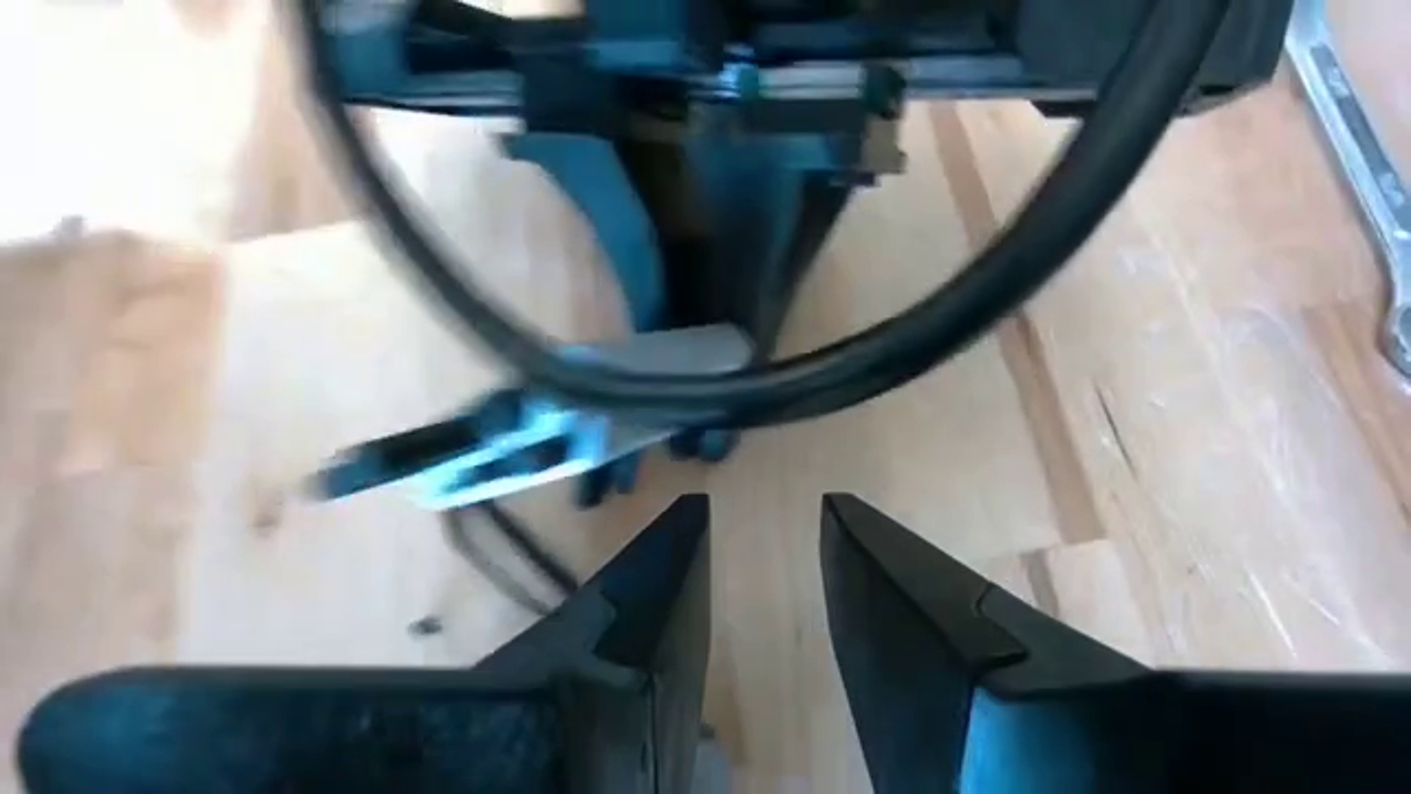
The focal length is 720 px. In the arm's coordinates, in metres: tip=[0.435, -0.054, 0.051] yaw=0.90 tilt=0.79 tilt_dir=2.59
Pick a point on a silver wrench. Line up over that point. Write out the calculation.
Silver wrench: at (1306, 40)
Going straight down, the gripper lands at: (786, 591)
Error right in the picture ≈ 0.153 m
Error up in the picture ≈ 0.146 m
Picture right, in the arm's axes = (cos(yaw), sin(yaw)) = (cos(0.90), sin(0.90)) = (0.622, 0.783)
Picture up, in the arm's axes = (-sin(yaw), cos(yaw)) = (-0.783, 0.622)
Move = error right · picture right + error up · picture up = 0.153 · (0.622, 0.783) + 0.146 · (-0.783, 0.622) = (-0.019, 0.211) m
New position = tip + move = (0.435, -0.054) + (-0.019, 0.211) = (0.416, 0.157) m
Length of the move = √((-0.019)² + 0.211²) = 0.212 m
Lined up before the move (within 0.02 m)? 0.212 ≥ 0.02, so no
